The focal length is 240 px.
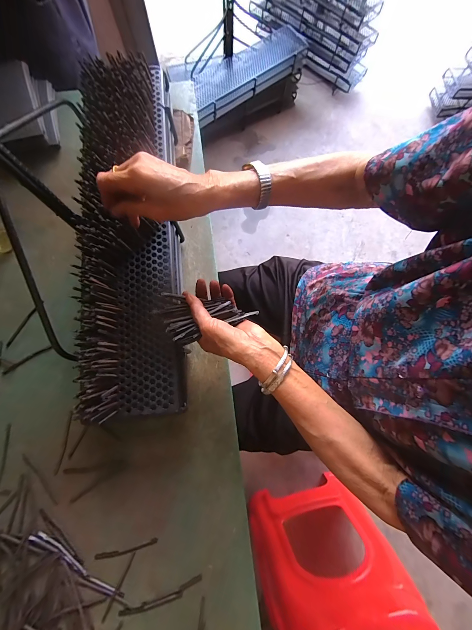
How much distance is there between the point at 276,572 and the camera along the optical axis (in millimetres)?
667

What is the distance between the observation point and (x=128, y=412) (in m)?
0.346

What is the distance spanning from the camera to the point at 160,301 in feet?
1.231

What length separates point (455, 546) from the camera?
20.7cm

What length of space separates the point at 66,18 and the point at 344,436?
0.940 meters

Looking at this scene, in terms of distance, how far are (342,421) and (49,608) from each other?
502 millimetres

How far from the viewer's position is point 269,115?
53.89 inches

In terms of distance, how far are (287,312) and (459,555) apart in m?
0.382

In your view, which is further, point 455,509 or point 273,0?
point 273,0

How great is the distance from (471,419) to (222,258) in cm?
105.8

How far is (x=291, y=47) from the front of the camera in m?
1.218

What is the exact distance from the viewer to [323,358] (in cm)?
39.8

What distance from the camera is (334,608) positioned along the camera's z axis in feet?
1.767

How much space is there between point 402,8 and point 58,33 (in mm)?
1547

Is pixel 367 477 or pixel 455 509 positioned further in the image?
pixel 367 477

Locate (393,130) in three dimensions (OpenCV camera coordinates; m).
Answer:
(0.941, -1.104, 1.466)

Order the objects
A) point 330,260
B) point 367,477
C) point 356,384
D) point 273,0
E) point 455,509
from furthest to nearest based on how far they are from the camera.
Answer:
1. point 273,0
2. point 330,260
3. point 356,384
4. point 367,477
5. point 455,509

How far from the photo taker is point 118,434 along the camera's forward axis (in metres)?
0.411

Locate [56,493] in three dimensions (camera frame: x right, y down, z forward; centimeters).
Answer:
(-28.8, 28.7, 39.4)

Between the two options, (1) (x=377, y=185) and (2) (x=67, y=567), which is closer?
(1) (x=377, y=185)

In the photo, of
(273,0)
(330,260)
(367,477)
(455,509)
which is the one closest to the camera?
(455,509)

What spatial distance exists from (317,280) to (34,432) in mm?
571

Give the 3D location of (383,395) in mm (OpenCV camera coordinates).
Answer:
(168, 91, 278)
